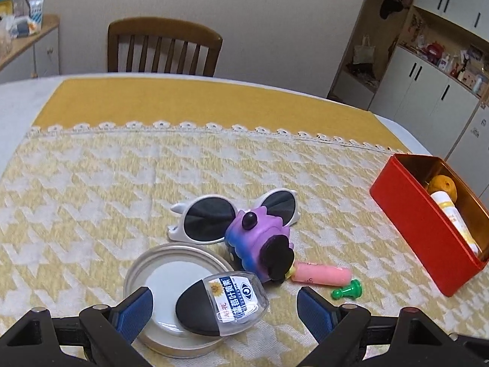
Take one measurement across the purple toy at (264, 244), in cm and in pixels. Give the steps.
True size ~ 5.3 cm
Opposite edges: (229, 225), (293, 260)
Size in the image = sqrt((293 - 229)**2 + (260 - 225)**2) = 73 px
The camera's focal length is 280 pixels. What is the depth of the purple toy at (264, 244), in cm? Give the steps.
Distance from the camera = focal length * true size / size in the image = 280 * 5.3 / 73 = 20.3 cm
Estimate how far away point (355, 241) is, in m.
0.277
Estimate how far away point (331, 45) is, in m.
1.097
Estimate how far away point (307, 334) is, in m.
0.198
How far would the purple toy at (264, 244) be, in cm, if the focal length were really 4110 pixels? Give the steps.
Distance from the camera = focal length * true size / size in the image = 4110 * 5.3 / 73 = 298.4 cm
